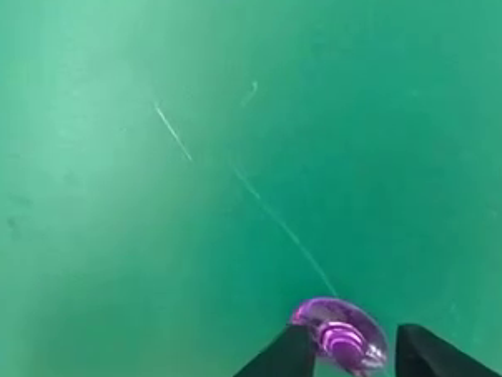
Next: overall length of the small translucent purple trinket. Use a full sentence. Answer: The estimate for the length of the small translucent purple trinket is 2.2 cm.
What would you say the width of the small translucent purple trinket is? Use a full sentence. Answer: Side to side, the width of the small translucent purple trinket is about 1.3 cm.
